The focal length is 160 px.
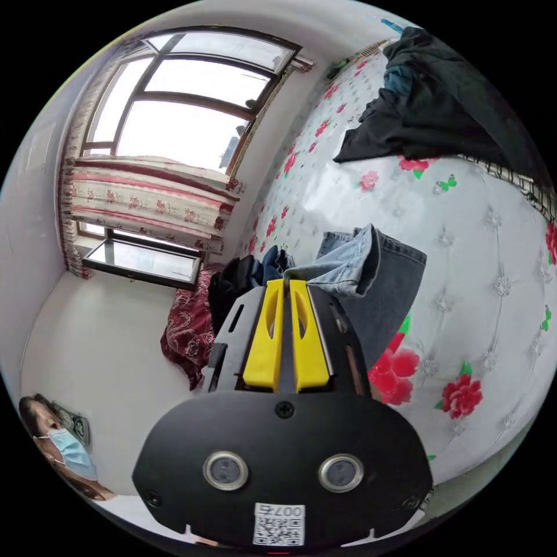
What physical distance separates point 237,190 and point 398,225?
56.53 inches

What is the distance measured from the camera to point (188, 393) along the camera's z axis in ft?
3.760

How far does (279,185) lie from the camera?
3.654 ft

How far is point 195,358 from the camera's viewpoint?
1.156 meters

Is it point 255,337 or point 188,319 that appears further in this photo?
point 188,319

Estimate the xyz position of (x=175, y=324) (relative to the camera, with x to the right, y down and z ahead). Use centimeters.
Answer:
(-92.2, 35.4, 124.1)

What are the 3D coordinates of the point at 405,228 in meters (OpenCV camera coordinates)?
(0.282, -0.123, 0.292)

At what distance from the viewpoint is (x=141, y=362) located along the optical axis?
110.8cm

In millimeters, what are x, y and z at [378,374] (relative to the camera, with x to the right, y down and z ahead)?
(210, 195, 281)

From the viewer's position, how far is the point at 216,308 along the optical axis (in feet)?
1.695

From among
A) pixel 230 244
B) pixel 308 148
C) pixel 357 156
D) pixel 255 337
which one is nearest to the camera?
pixel 255 337

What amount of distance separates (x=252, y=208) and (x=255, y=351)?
1.652m

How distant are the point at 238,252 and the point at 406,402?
172.5 centimetres

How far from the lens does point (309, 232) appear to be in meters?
0.646

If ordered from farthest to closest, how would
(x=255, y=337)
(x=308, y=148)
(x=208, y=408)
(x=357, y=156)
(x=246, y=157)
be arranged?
(x=246, y=157)
(x=308, y=148)
(x=357, y=156)
(x=255, y=337)
(x=208, y=408)

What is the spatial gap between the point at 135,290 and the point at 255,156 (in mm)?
2065

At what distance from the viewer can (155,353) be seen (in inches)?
49.19

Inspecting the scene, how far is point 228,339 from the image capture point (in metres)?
0.075

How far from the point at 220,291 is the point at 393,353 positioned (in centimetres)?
48.9

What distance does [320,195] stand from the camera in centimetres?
62.3

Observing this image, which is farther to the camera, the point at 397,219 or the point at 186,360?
the point at 186,360

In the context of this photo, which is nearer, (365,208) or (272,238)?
(365,208)

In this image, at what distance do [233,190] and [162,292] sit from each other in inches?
59.04
